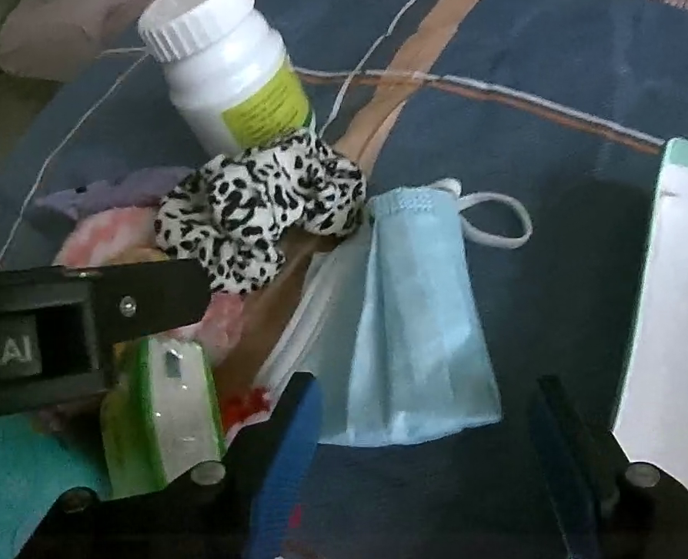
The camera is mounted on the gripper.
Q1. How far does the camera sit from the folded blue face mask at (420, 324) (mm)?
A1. around 134 mm

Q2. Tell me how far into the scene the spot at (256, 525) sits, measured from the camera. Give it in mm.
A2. around 69 mm

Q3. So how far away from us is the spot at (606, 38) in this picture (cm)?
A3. around 20.7 cm

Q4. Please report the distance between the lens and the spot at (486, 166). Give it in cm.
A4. around 18.7 cm

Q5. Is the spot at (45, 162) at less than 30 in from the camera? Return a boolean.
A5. true

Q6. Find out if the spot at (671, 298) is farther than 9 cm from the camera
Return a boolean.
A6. true

